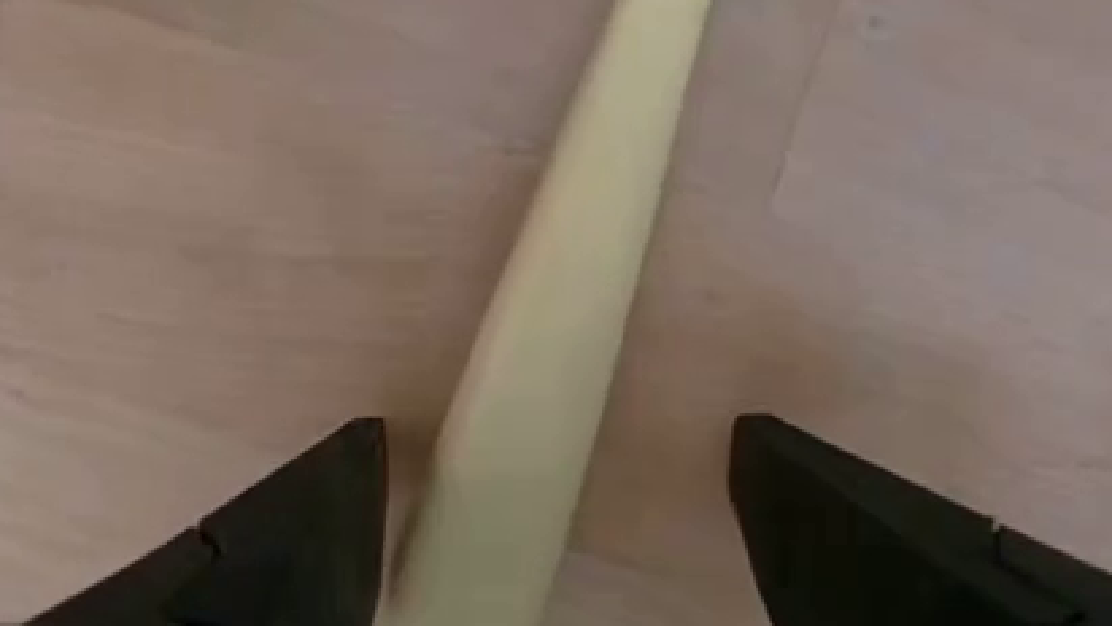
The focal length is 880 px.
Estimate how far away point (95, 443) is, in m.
0.115
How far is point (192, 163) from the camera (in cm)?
11.0
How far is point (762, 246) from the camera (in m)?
0.105
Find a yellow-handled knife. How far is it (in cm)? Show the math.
Position in the image: (541, 406)
Opposite edges: (505, 269), (627, 313)
Apparent size = √((627 - 505)² + (313 - 269)²) = 130 px
True size ≈ 1.5 cm
Distance = focal length · true size / apparent size = 880 · 1.5 / 130 = 10.2 cm
